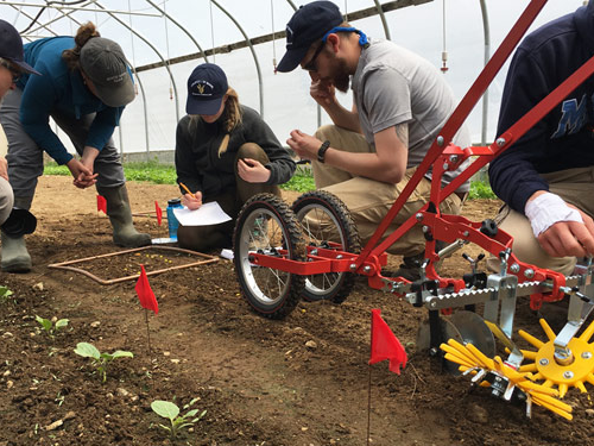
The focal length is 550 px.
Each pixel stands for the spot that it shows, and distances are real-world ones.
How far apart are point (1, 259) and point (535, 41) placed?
3137 mm

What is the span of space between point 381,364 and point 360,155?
43.1 inches

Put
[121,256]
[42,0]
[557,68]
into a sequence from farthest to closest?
[42,0]
[121,256]
[557,68]

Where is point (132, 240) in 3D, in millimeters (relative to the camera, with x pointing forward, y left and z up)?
(4079, 1212, -131)

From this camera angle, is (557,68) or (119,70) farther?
(119,70)

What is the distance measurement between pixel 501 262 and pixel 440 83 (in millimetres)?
1487

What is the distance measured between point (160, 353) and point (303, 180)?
6.20m

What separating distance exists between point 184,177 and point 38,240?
134 centimetres

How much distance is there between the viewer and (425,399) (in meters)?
1.72

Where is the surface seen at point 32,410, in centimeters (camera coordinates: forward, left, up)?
(170, 81, -58)

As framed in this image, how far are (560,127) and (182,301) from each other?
1888 mm

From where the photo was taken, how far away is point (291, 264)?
2213mm

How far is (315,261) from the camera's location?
7.74ft

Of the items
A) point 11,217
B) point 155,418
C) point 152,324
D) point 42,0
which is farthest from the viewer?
point 42,0

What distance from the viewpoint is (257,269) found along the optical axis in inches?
114

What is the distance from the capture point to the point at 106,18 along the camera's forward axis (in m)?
12.7

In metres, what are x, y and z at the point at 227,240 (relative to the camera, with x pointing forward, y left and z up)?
(4.04, 0.51, -0.13)

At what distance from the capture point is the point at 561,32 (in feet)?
6.71

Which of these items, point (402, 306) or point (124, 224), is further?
point (124, 224)

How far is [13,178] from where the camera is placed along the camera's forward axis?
355cm

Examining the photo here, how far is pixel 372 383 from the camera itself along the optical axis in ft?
6.11

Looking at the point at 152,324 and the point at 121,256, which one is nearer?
the point at 152,324

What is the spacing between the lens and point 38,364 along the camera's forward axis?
6.66ft
